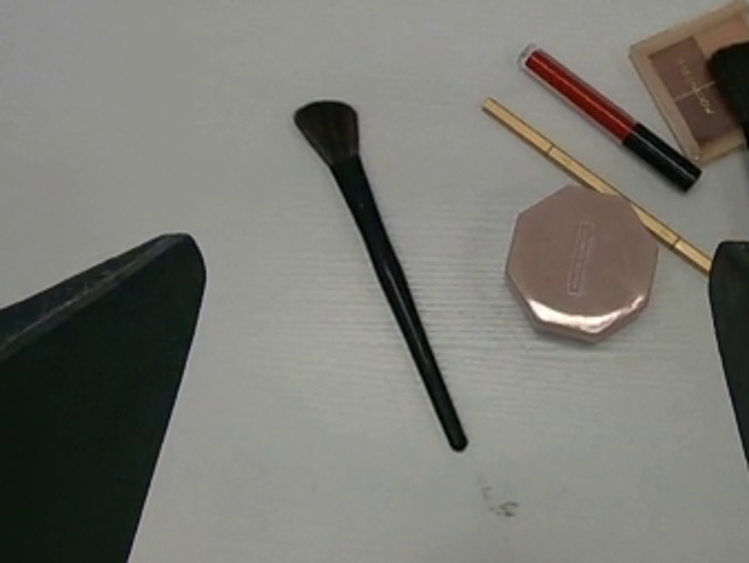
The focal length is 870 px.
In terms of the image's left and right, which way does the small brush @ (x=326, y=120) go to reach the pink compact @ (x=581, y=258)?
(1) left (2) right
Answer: 2
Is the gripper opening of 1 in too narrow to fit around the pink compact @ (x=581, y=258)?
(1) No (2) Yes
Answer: 2
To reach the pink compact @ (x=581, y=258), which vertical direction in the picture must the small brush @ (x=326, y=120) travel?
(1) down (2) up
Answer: 1
